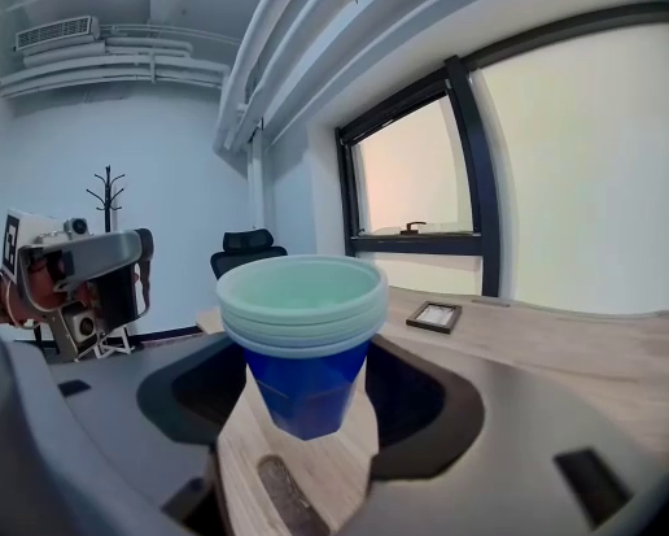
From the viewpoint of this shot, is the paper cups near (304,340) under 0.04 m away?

no

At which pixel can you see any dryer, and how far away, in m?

I can't tell, because I don't see any dryer.

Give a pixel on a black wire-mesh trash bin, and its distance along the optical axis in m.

I don't see a black wire-mesh trash bin.

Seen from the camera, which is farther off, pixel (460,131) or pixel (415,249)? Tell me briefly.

It would be pixel (415,249).

